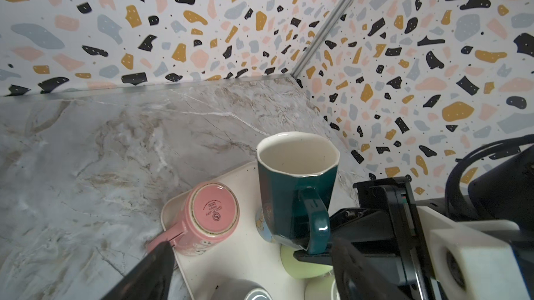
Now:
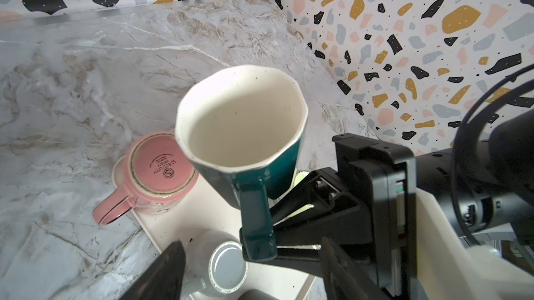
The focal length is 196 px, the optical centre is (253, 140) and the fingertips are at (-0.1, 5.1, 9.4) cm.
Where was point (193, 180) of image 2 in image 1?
[234, 225]
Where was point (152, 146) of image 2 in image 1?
[207, 192]
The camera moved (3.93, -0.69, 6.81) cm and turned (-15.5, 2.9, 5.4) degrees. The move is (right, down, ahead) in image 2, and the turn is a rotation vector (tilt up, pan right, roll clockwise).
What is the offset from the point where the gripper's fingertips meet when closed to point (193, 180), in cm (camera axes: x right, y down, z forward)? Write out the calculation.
Same point in image 1: (234, 225)
Lens distortion: small
With the camera's turn undone = (234, 225) rotated by (15.5, -2.9, -5.4) degrees = (231, 169)
Disparity in x = 231 − 193 = 38 px
Pixels from centre = 231 − 253 = -22 px
Depth = (focal length × move right − pixels from centre × move ahead) ÷ disparity = (196 × 3.93 − (-22) × 6.81) ÷ 38 = (770.28 − (-149.82)) ÷ 38 = 920.1 ÷ 38 = 24.2 cm
Right of the camera ≈ -7.5 cm
Down from the camera ≈ 4.6 cm
From the fingertips = (right, down, depth) − fingertips = (-7.5, 4.6, 24.2) − (-0.1, 5.1, 9.4) = (-7.4, -0.5, 14.8) cm
Between the fingers? no
